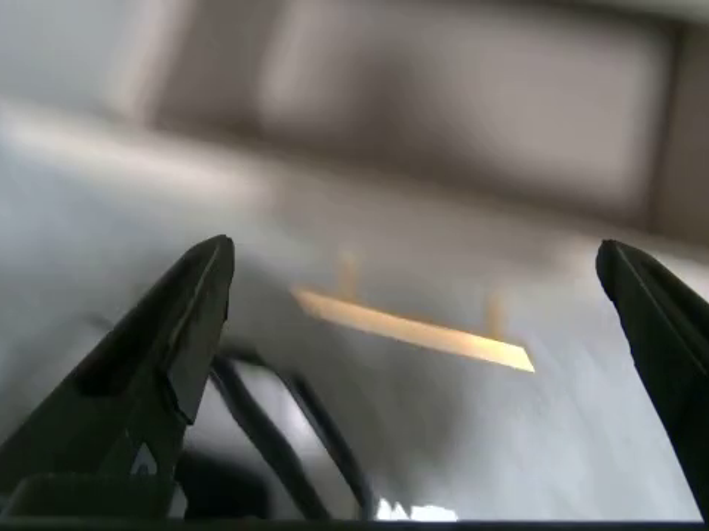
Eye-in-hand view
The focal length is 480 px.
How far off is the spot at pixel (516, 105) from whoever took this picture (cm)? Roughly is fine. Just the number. 38
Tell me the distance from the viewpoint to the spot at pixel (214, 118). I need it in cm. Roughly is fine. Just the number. 34
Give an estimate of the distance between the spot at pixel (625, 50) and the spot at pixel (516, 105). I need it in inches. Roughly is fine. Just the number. 4
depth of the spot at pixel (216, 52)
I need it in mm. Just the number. 330
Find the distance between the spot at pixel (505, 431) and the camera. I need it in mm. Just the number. 387
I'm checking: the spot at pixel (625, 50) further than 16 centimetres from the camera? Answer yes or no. Yes
